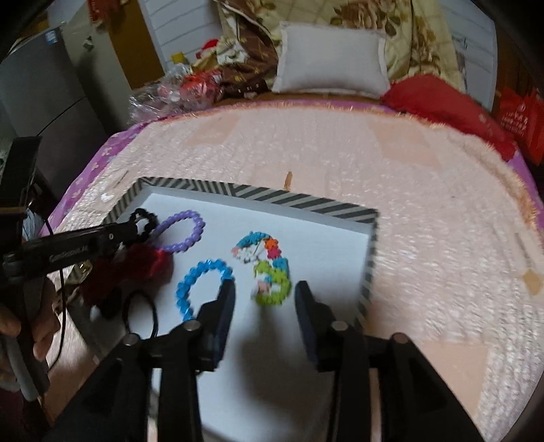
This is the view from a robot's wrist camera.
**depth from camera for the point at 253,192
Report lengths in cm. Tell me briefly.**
Maybe 20.7 cm.

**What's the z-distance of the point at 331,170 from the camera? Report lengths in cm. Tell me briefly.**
Maybe 25.4 cm.

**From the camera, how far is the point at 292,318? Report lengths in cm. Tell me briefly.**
15.4 cm from the camera.

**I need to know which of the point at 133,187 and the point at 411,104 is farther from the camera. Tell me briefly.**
I think the point at 411,104.

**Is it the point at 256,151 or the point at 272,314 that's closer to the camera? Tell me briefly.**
That's the point at 272,314.

